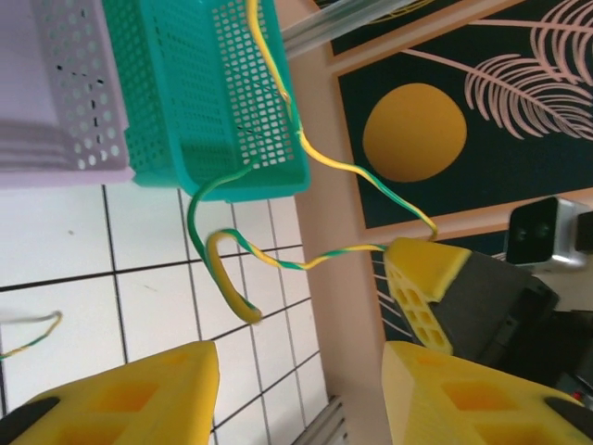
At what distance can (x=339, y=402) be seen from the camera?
71.4 centimetres

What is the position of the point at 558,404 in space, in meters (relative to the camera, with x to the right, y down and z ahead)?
(0.045, 0.031, 0.062)

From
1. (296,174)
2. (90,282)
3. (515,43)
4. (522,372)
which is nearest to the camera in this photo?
(522,372)

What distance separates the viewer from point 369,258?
27.57 inches

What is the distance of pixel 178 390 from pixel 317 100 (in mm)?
742

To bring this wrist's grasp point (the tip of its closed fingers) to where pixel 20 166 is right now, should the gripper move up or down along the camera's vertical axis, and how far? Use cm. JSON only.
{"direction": "up", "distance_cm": 8.2}

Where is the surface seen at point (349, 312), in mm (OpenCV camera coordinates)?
(108, 173, 719)

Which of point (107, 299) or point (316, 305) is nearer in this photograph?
point (107, 299)

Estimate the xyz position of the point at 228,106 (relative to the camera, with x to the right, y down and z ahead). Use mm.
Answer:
(-100, -179, 554)

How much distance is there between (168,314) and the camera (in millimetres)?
404

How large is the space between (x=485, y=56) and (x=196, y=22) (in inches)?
18.27

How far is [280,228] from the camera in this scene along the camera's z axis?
64.3 centimetres

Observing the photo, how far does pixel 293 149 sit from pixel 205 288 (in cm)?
23.0

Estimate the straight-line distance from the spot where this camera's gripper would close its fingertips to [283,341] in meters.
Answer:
0.520

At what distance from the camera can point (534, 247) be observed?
0.719 feet

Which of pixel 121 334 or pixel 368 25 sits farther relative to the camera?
pixel 368 25

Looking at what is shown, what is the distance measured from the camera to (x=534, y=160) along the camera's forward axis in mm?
569

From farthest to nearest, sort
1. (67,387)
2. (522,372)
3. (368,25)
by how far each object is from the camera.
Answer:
(368,25) → (522,372) → (67,387)

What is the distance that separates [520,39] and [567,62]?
7.8 cm

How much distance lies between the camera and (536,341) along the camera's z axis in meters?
0.180

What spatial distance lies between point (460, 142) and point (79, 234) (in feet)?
1.902

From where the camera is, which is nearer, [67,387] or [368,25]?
[67,387]

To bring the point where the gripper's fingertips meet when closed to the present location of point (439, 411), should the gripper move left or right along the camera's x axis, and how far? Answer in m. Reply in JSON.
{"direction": "right", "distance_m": 0.023}

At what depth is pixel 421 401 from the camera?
0.068 metres

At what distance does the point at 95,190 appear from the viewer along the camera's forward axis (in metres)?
0.355

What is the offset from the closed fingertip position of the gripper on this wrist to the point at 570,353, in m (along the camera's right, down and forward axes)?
(0.121, 0.023, 0.068)

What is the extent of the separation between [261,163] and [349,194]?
0.769 feet
